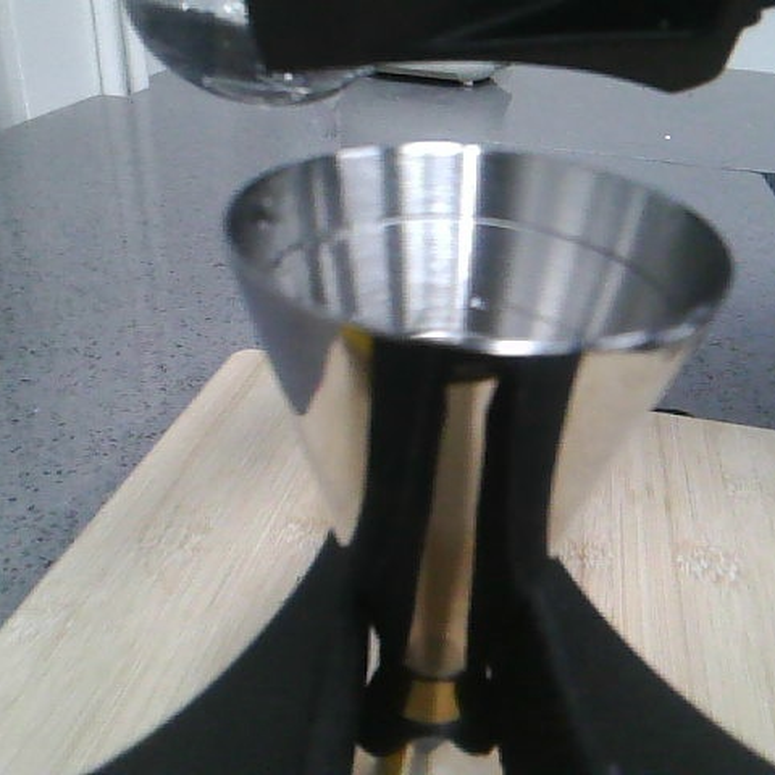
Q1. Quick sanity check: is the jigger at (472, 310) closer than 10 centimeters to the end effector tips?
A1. yes

